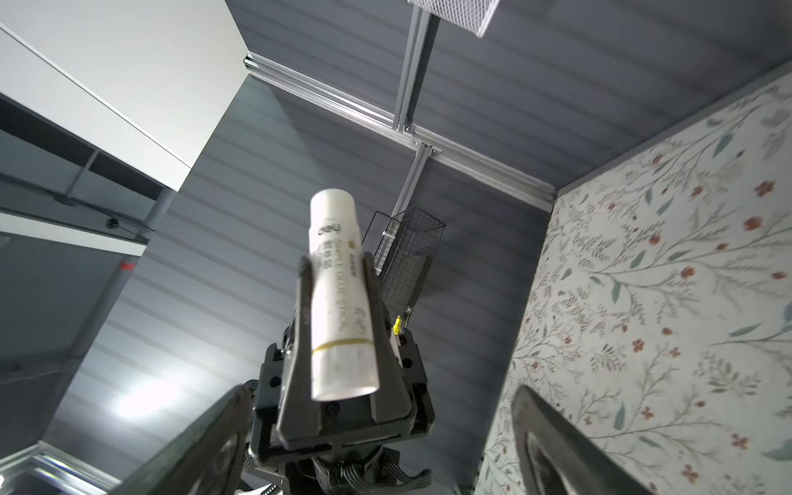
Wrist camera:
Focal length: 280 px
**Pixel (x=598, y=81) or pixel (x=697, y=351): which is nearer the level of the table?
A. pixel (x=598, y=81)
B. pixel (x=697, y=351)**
B. pixel (x=697, y=351)

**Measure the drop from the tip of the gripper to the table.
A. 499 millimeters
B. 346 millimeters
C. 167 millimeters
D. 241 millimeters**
B. 346 millimeters

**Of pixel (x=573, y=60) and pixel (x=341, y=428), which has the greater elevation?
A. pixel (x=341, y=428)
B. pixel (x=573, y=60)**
A. pixel (x=341, y=428)

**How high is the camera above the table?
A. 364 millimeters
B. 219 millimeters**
A. 364 millimeters

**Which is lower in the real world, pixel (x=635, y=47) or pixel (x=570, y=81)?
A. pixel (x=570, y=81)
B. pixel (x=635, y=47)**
B. pixel (x=635, y=47)

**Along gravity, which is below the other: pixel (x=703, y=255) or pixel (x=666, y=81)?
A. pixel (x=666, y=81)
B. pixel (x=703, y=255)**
B. pixel (x=703, y=255)

